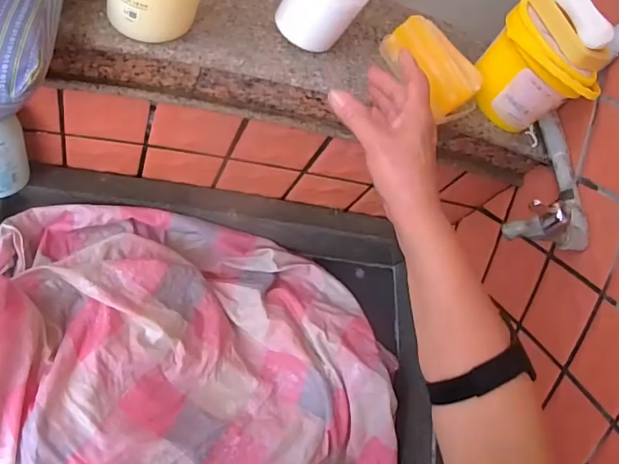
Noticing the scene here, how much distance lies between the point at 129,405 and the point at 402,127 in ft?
1.41

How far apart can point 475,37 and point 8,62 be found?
593 millimetres

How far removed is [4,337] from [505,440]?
474 mm

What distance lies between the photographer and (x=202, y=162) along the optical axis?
64.0cm

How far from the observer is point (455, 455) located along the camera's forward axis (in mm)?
351

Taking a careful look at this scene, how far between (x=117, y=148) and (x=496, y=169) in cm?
50.9

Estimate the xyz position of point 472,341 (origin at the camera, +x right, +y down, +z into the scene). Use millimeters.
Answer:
(121, 77, 347)

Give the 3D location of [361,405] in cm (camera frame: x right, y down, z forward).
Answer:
(8.4, 25.2, 71.0)

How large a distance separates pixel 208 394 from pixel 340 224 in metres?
0.32

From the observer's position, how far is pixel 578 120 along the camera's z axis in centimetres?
57.7

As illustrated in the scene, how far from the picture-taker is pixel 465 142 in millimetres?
612

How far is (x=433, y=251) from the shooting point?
369 mm

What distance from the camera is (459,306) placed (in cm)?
35.3

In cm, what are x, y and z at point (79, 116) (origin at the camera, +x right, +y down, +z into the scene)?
(-26.0, -13.6, 52.3)

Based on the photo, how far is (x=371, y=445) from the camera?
2.354ft

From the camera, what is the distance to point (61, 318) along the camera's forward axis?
1.745ft

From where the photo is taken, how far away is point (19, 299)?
46.5cm
